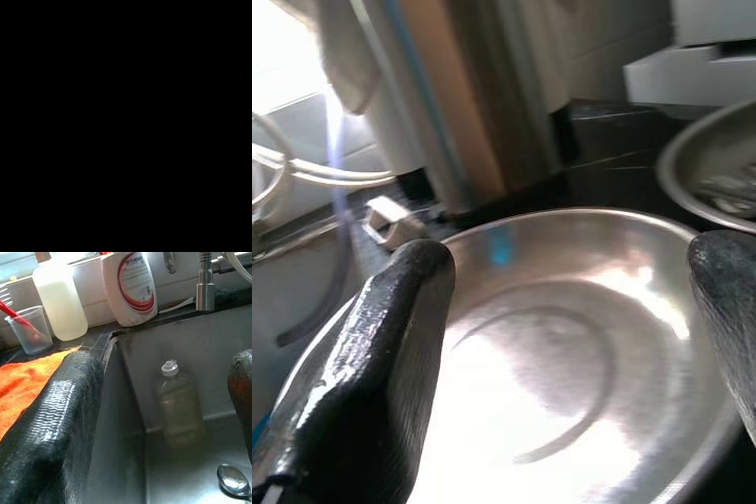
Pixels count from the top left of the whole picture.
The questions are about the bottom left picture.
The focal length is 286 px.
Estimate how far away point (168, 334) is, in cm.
52.5
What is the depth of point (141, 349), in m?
0.535
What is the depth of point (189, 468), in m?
0.490
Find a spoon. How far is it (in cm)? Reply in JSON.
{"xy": [234, 480], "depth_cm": 43.9}
